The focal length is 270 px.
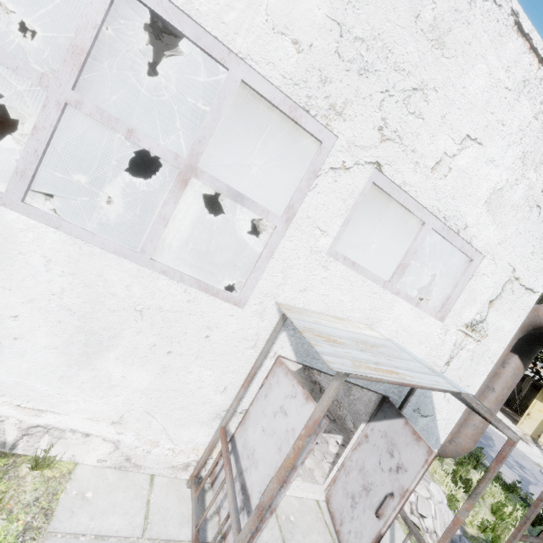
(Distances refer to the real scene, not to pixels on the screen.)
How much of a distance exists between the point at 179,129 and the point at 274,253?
16.4 metres

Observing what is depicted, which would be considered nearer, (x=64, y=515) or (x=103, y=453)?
(x=64, y=515)

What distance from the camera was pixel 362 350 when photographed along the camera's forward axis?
2.90 metres

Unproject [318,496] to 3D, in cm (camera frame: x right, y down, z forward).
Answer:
(85, 408, 491)

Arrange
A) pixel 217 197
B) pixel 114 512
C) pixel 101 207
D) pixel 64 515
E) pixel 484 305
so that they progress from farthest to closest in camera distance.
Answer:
1. pixel 217 197
2. pixel 101 207
3. pixel 484 305
4. pixel 114 512
5. pixel 64 515

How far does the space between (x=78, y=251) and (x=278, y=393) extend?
2940 mm

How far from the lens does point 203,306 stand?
3.43 metres

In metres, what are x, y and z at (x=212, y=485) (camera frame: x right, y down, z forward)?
(-0.87, 3.15, 3.99)

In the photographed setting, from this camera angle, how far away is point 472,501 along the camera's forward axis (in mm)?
3479

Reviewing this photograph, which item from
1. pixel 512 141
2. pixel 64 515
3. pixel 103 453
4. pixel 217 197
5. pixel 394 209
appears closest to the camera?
pixel 64 515

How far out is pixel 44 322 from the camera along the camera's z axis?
298 cm

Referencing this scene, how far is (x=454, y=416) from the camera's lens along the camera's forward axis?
5.45 m

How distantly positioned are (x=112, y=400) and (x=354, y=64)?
5040 millimetres

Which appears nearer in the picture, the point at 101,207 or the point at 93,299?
the point at 93,299

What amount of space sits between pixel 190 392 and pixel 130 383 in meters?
0.76

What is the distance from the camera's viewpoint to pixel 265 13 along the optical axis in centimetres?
284

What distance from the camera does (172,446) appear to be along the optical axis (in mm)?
3812

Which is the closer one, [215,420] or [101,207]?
[215,420]

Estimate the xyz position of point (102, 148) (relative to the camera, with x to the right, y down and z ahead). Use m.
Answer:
(-8.42, -6.10, 13.51)

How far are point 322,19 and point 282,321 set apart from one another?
3.54 m

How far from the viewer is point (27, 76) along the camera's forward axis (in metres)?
2.47

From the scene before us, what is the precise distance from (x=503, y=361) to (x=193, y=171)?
815cm

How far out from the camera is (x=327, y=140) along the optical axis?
338 centimetres
